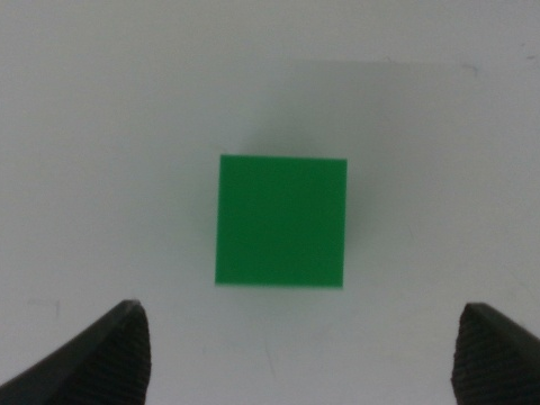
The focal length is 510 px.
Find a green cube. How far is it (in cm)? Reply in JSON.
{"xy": [282, 221], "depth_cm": 19.3}
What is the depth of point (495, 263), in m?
0.246
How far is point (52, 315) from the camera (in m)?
0.240
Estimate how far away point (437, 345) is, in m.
0.245
